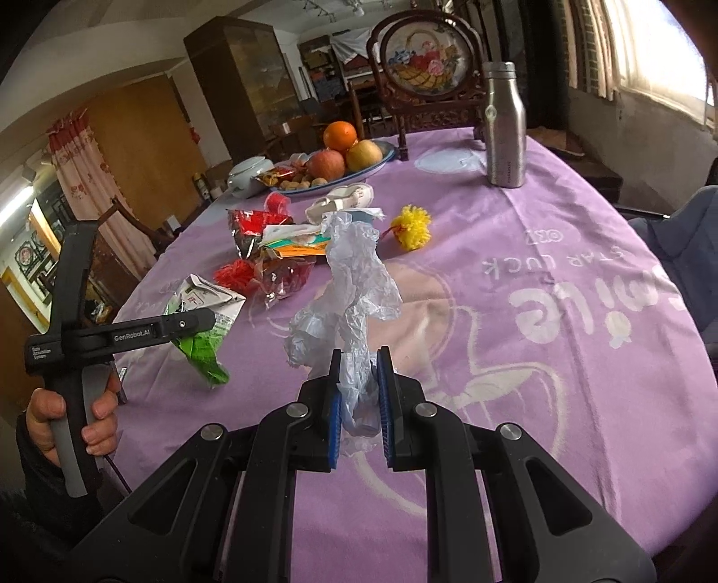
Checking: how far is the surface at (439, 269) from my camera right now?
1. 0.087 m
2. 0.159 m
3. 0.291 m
3. 0.291 m
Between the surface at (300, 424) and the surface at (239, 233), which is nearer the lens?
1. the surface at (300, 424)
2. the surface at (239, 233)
1. the surface at (300, 424)
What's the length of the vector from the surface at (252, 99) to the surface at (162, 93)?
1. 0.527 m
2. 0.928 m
2. 0.928 m
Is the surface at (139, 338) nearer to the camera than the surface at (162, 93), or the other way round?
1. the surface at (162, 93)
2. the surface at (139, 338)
2. the surface at (139, 338)
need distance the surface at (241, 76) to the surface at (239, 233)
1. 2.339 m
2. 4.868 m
1. 2.339 m
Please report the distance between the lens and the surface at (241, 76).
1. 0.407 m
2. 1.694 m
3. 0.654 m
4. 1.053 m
2. 1.694 m
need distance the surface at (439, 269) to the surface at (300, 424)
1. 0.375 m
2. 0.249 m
2. 0.249 m
